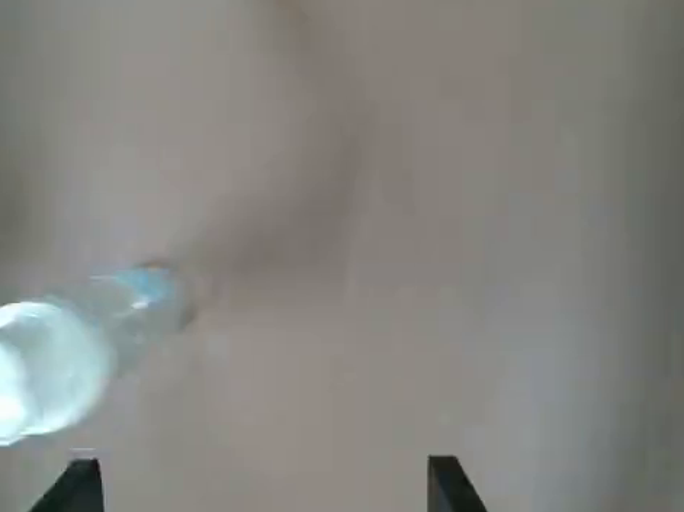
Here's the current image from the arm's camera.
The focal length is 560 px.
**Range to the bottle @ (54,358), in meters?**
The bottle @ (54,358) sits about 0.250 m away.

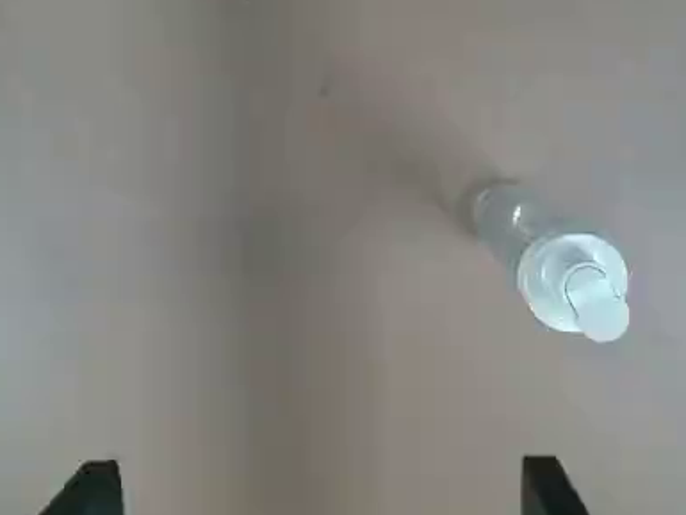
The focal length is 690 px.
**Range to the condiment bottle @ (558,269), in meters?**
The condiment bottle @ (558,269) sits about 0.389 m away.

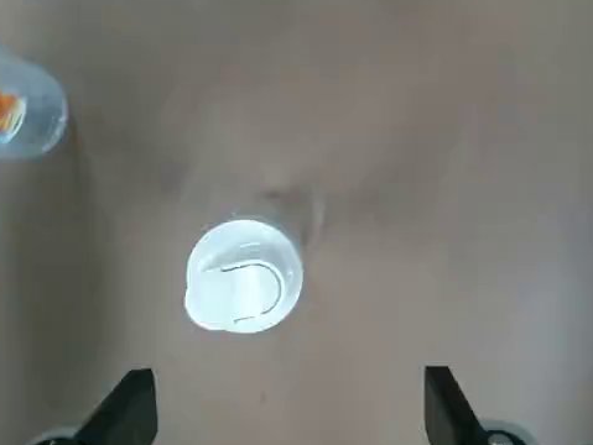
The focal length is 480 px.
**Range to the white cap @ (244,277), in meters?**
The white cap @ (244,277) sits about 0.220 m away.

